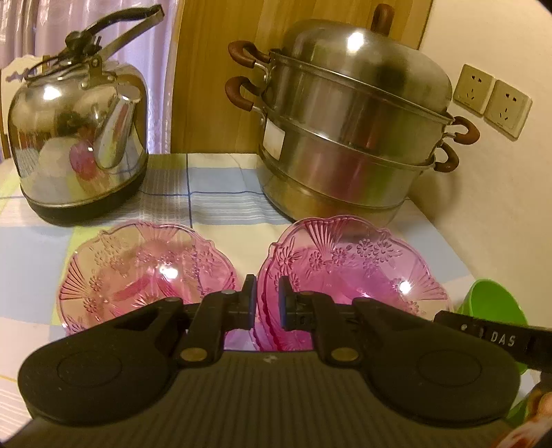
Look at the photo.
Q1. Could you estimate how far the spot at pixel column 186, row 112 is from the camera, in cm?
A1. about 41.5 cm

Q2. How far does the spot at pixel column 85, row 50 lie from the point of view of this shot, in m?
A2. about 0.215 m

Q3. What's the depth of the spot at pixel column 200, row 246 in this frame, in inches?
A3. about 10.7 in

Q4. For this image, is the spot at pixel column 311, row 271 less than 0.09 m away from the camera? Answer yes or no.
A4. no

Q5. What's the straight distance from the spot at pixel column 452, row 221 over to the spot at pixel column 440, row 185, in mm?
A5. about 78 mm

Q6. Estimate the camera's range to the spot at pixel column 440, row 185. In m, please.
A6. about 0.447 m

